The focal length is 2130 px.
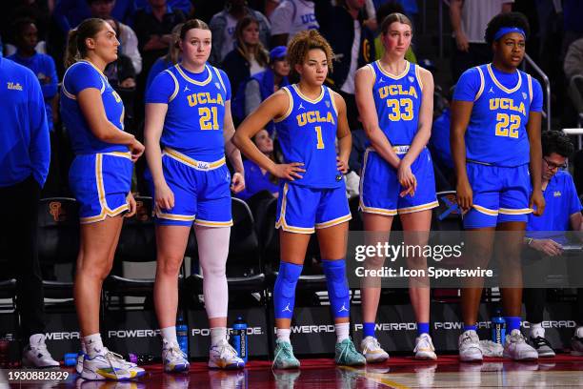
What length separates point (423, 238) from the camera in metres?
13.7

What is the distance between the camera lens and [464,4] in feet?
72.0

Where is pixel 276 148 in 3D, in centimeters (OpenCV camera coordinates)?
(-12, -38, 1769)

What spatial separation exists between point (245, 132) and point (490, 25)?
2082 millimetres

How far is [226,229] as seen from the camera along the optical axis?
12.8 m

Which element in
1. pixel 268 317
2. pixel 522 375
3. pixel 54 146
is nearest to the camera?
pixel 522 375

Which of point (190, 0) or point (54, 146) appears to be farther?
point (190, 0)

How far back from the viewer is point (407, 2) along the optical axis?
2220 centimetres

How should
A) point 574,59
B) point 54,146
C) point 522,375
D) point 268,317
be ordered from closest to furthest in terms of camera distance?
point 522,375 < point 268,317 < point 54,146 < point 574,59

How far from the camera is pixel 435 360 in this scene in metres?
13.7

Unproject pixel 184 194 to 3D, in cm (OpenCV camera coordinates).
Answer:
(-63, 0, 1257)

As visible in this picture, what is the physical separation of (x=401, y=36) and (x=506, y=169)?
1110 millimetres

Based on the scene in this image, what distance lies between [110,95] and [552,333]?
14.7 ft

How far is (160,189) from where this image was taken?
40.6ft

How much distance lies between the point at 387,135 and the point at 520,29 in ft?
3.96

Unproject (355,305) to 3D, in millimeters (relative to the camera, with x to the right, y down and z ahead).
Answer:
(452, 781, 15008)

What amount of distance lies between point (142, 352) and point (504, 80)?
2993 mm

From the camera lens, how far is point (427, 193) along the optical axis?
13664 mm

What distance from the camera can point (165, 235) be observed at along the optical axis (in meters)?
12.6

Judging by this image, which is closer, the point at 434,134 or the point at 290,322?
the point at 290,322

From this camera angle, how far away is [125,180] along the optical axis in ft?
39.3

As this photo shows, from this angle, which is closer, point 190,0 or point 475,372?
point 475,372

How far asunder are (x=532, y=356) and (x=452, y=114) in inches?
68.0
